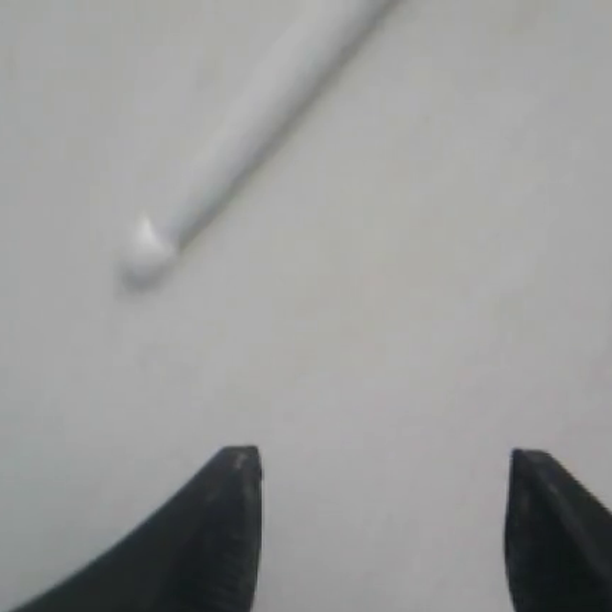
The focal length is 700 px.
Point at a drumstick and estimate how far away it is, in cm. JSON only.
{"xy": [235, 136], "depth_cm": 20.1}
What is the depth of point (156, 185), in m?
0.216
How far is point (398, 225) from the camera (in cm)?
19.1
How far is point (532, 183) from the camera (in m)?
0.175
